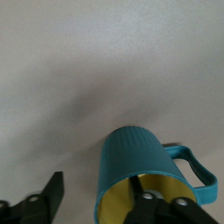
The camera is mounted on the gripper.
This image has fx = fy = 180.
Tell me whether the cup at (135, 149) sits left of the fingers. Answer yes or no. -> no
